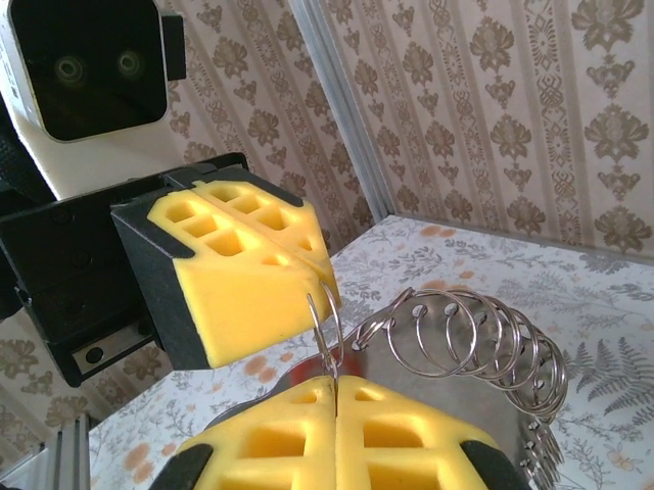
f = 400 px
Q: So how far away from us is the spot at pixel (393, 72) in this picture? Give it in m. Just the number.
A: 0.711
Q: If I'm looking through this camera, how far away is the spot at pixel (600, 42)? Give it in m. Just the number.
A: 0.438
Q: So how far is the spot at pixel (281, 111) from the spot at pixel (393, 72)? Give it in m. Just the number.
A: 0.231
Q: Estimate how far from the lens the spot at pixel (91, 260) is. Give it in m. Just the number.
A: 0.135
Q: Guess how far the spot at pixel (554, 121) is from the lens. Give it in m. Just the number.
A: 0.527
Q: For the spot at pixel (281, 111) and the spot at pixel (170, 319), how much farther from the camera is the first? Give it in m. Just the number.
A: 0.673
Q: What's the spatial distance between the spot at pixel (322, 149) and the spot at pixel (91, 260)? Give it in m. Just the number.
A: 0.756
